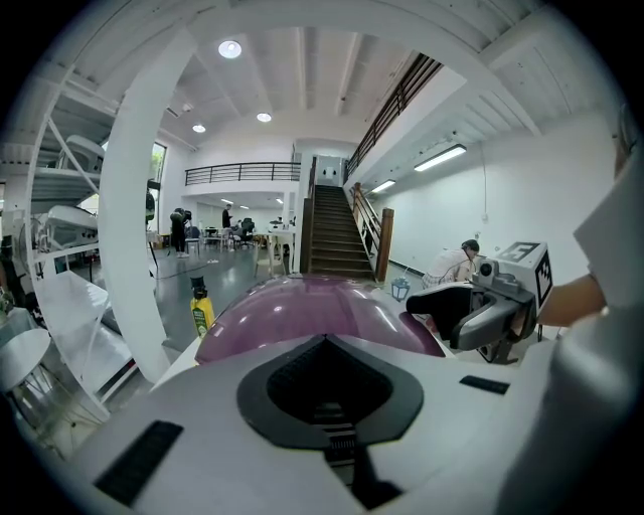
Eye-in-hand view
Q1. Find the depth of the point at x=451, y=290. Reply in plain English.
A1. It's about 0.17 m away.

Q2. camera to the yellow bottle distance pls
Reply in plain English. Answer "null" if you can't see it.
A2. Estimated at 0.34 m.

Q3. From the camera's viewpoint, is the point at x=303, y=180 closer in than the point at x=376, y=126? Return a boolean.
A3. True

